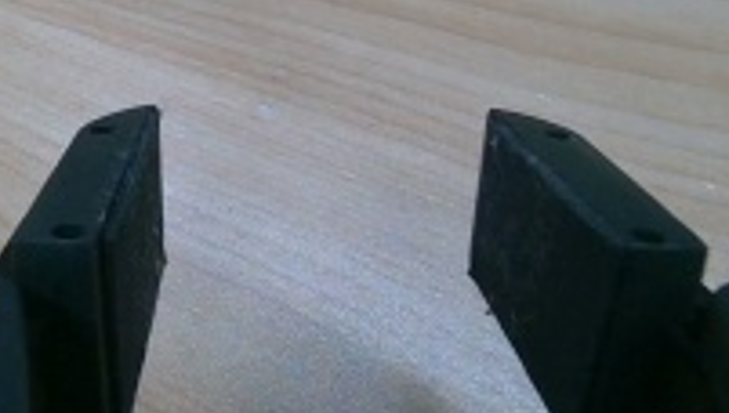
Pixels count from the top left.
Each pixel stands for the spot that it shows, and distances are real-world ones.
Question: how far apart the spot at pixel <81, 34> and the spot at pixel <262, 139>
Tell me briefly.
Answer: Close to 2.0 in.

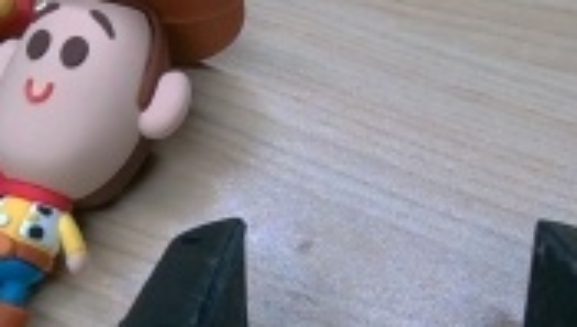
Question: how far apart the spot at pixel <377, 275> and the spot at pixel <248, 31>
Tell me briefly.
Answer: Close to 2.3 in.

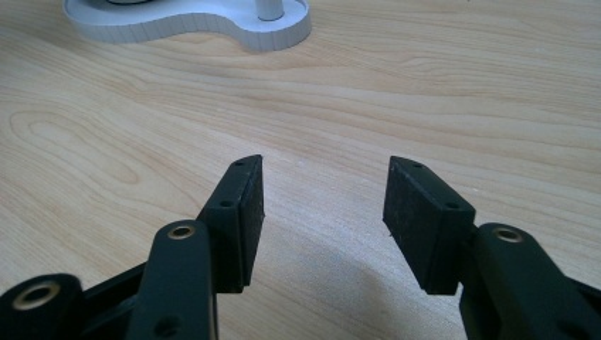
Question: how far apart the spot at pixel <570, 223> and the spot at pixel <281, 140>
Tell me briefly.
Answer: Close to 5.3 in.

